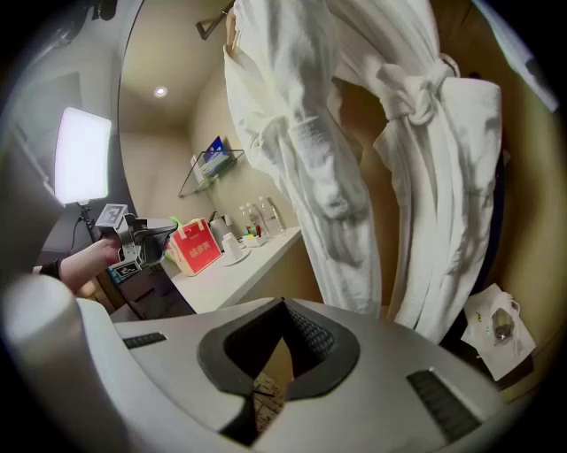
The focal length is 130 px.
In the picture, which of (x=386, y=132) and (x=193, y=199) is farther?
(x=193, y=199)

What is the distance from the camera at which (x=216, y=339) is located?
49 millimetres

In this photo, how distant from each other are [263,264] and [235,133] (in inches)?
28.74

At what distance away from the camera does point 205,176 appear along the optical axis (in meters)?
0.77

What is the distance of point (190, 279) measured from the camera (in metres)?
0.57

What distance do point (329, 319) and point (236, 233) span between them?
1.03m

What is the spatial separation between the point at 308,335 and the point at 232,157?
2.774ft

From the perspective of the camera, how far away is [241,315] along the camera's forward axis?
76 mm

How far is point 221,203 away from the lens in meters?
0.97

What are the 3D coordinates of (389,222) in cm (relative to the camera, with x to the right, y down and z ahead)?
(40.2, -2.3, 44.2)

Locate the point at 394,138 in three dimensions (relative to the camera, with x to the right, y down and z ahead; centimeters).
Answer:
(21.6, -17.8, 19.1)

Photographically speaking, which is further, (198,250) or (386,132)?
(198,250)

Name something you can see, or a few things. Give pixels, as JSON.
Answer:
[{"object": "robes", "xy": [310, 142]}]

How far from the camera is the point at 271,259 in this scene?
0.46 m

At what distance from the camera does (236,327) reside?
6.0cm

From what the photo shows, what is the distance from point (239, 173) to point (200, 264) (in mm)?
568

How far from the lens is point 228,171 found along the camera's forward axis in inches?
31.43

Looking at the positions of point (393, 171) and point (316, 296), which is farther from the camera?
point (316, 296)
